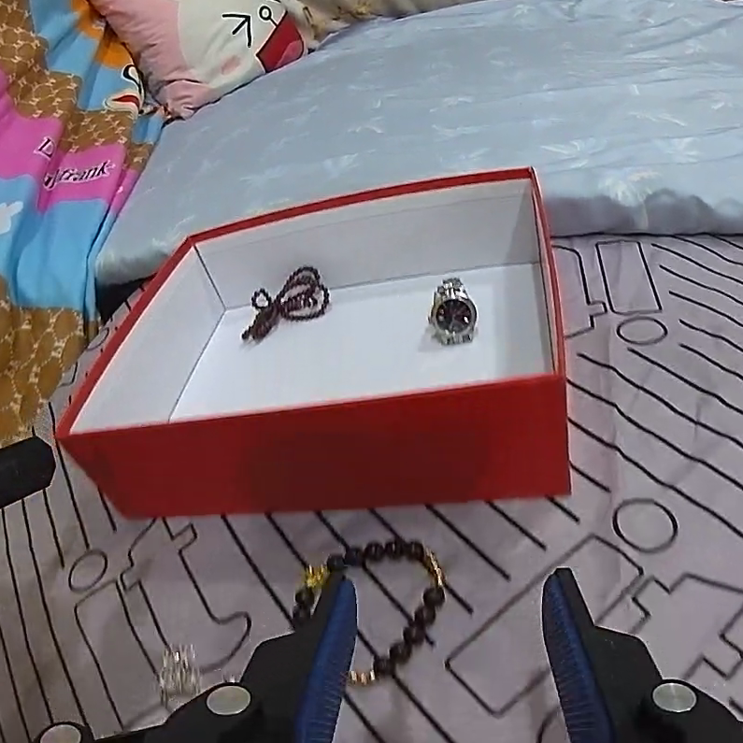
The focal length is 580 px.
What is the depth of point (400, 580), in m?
0.222
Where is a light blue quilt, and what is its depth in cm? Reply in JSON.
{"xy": [676, 111], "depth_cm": 41.5}
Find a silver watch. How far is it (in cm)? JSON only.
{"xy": [452, 314], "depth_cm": 30.0}
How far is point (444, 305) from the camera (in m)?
0.298
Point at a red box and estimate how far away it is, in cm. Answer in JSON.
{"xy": [349, 407], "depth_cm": 19.7}
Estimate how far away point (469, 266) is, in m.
0.354
